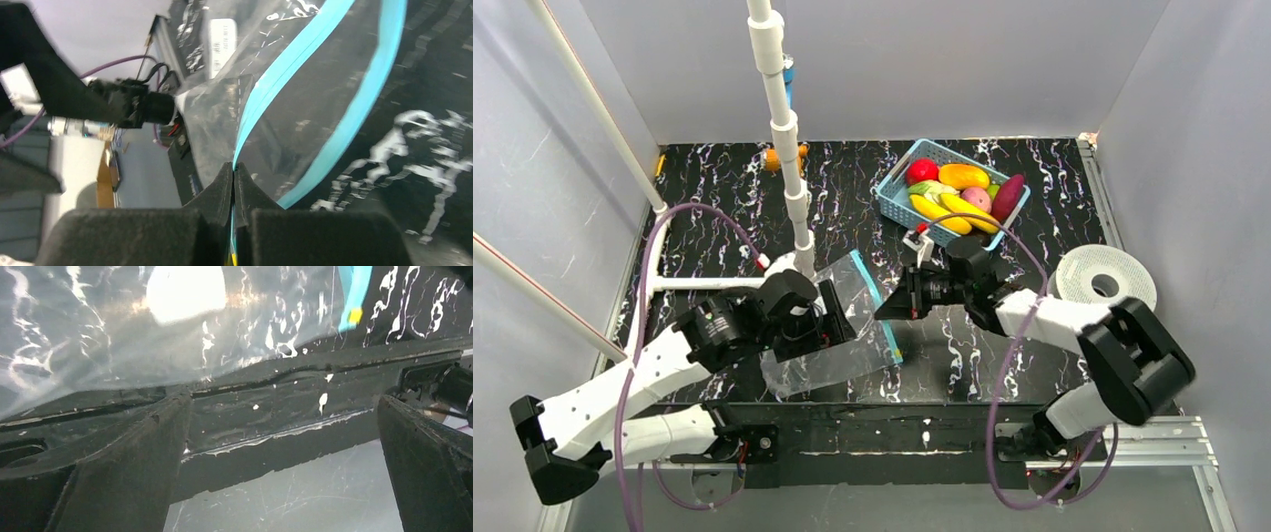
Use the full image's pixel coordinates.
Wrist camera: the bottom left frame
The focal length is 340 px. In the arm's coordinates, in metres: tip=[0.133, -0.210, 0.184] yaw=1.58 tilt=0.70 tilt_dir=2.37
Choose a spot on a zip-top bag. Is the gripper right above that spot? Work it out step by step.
Zip-top bag: pixel (56, 290)
Going straight down, the gripper lands at: (181, 314)
Offset right in the image ≈ -0.085 m
Offset up in the image ≈ 0.030 m
Image right, in the arm's axes = (cos(yaw), sin(yaw)) = (cos(1.58), sin(1.58)) = (-0.009, 1.000)
Image up, in the arm's axes = (-sin(yaw), cos(yaw)) = (-1.000, -0.009)
Move = offset right × image right + offset up × image up = -0.085 × (-0.009, 1.000) + 0.030 × (-1.000, -0.009) = (-0.029, -0.085) m
Goal = tip + move = (0.133, -0.210) + (-0.029, -0.085) = (0.104, -0.295) m
Length of the move = √((-0.029)² + (-0.085)²) = 0.090 m
Lined up (within 0.02 m)? 0.090 ≥ 0.02, so no
